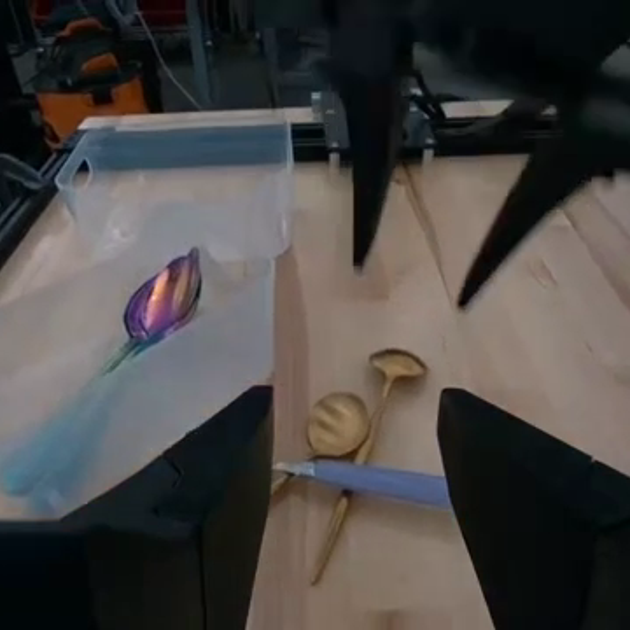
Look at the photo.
**Along the gripper's forward direction, how far do the fingertips have left to the iridescent spoon at (x=158, y=301)?**
Approximately 29.2 centimetres

**Compared with the jaws, is the iridescent spoon at (x=158, y=301) on the left or the right?**
Left

